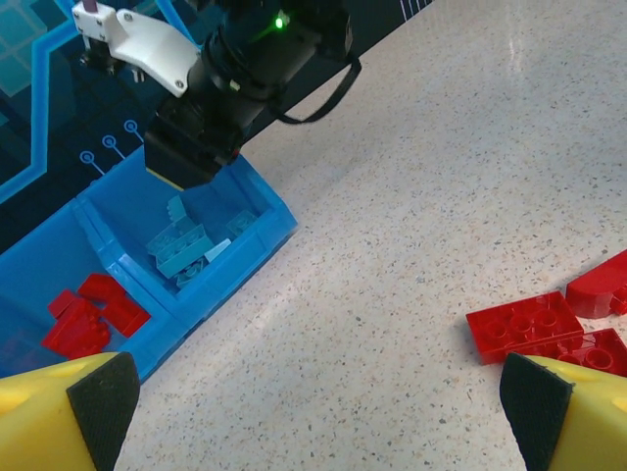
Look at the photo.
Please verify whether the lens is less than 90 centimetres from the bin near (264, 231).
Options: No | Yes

Yes

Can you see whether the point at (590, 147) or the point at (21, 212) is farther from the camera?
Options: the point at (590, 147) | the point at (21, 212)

the point at (21, 212)

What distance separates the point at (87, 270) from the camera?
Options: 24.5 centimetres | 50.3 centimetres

50.3 centimetres

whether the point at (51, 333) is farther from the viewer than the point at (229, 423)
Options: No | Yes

Yes

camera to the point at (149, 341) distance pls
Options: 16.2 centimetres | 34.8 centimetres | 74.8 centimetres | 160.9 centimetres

34.8 centimetres

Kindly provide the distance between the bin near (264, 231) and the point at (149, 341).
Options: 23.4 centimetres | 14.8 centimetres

14.8 centimetres

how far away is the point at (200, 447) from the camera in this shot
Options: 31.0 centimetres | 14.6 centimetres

31.0 centimetres

